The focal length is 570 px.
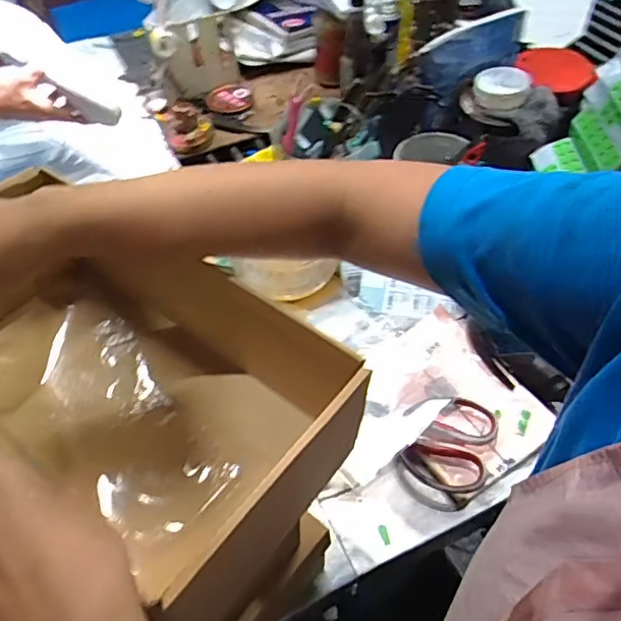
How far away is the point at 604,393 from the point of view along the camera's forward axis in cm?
24.2

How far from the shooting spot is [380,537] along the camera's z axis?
0.597 m

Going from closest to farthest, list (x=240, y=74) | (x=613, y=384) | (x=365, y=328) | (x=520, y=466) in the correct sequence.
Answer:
(x=613, y=384)
(x=520, y=466)
(x=365, y=328)
(x=240, y=74)

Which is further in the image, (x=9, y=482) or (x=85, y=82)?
(x=85, y=82)

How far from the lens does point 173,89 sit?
1108 millimetres

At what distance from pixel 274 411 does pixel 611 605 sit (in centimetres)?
26.6

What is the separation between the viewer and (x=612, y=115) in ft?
1.881

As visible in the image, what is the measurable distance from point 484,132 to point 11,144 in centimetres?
84.6

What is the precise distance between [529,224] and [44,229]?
0.280 metres

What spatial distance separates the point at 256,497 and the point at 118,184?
216 mm

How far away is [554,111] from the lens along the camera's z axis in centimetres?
76.3

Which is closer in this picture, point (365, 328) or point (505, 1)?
point (365, 328)

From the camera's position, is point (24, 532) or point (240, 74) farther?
point (240, 74)

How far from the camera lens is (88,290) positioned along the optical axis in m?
0.512

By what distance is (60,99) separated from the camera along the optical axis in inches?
36.35

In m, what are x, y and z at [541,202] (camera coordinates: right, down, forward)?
(0.107, -0.050, 0.266)

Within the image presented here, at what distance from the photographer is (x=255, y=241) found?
1.182ft

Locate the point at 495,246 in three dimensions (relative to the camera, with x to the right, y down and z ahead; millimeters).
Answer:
(89, -31, 277)

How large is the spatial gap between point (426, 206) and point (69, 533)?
22.9 cm

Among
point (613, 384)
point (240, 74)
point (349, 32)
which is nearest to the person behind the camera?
point (613, 384)

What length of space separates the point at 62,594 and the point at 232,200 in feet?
0.734

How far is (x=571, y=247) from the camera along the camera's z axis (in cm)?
25.3

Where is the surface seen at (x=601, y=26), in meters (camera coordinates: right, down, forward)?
(0.659, -0.643, 1.302)
